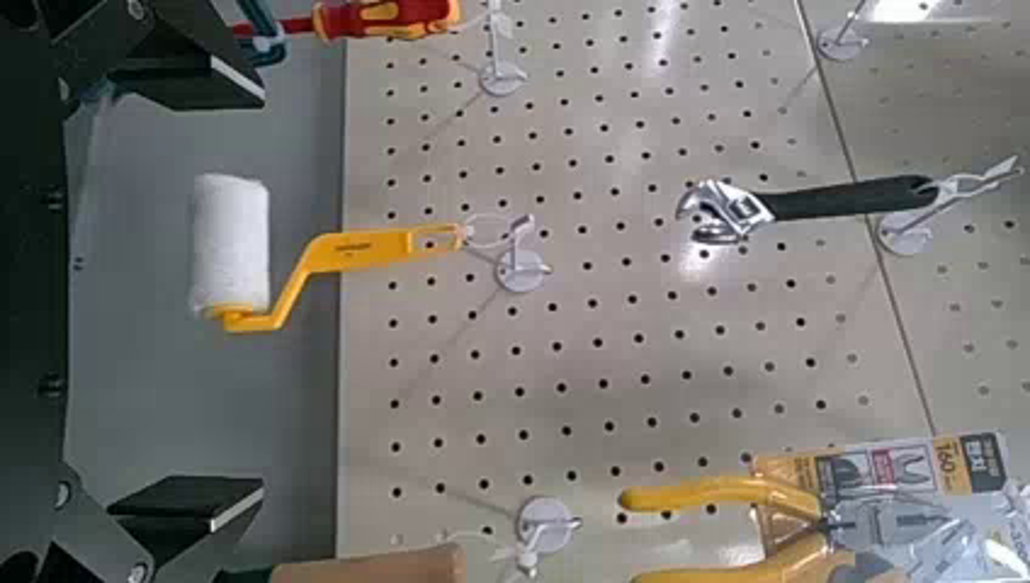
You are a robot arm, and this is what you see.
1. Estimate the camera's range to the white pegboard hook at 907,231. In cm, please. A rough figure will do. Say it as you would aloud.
thirty-eight centimetres
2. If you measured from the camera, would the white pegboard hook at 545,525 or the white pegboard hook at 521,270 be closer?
the white pegboard hook at 545,525
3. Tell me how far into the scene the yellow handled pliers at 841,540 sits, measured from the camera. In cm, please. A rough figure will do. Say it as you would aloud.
twenty-five centimetres
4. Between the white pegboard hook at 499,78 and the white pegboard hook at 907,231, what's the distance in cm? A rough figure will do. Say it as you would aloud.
thirty-three centimetres
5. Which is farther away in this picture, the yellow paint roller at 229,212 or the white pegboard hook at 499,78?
the white pegboard hook
